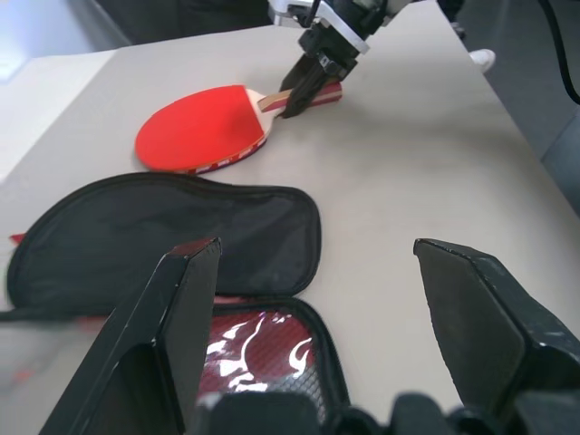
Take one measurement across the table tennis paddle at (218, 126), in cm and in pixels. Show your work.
Physical span ≈ 18.9 cm
Edges: (136, 154), (284, 105)
Span in the image = √((284 - 136)² + (154 - 105)²) = 156 px
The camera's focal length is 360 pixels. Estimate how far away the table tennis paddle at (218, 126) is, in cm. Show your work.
Depth = focal length × physical span / span in the image = 360 × 18.9 / 156 = 43.6 cm
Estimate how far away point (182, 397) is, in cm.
6.6
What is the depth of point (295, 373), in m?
0.23
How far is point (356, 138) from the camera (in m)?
0.38
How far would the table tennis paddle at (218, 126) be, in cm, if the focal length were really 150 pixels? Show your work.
Depth = focal length × physical span / span in the image = 150 × 18.9 / 156 = 18.2 cm
